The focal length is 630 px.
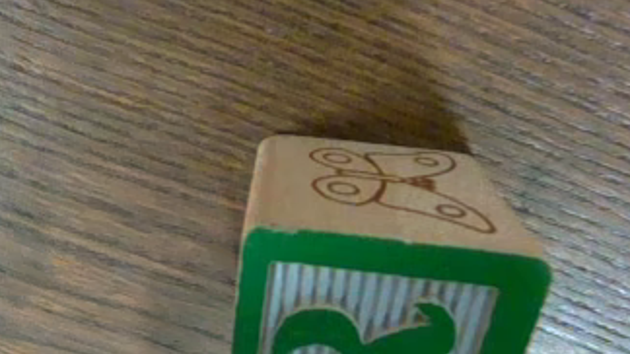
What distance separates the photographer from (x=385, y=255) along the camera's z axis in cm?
6.3

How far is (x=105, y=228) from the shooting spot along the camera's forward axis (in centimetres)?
9.4

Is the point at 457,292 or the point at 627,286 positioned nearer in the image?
the point at 457,292

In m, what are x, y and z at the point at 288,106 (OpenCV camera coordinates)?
(-0.004, -0.010, 0.088)

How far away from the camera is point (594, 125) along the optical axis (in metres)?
0.09

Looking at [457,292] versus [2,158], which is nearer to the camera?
[457,292]

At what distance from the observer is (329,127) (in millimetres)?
90

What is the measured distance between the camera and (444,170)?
0.272ft

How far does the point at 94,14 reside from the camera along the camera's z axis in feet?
0.27

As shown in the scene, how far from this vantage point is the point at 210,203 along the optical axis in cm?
9.3

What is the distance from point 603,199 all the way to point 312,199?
0.156 ft

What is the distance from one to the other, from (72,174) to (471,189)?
56mm

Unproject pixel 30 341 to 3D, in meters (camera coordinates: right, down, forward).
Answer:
(-0.049, 0.028, 0.101)

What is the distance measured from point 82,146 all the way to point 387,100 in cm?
4.4

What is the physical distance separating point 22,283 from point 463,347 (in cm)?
7.0

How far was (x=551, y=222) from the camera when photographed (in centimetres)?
9.6

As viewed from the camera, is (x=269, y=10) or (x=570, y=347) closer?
(x=269, y=10)

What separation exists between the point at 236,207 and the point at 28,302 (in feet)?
0.13

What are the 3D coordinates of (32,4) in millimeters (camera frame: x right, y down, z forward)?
(-38, -24, 82)

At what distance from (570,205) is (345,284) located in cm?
4.6

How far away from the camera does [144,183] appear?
0.09m
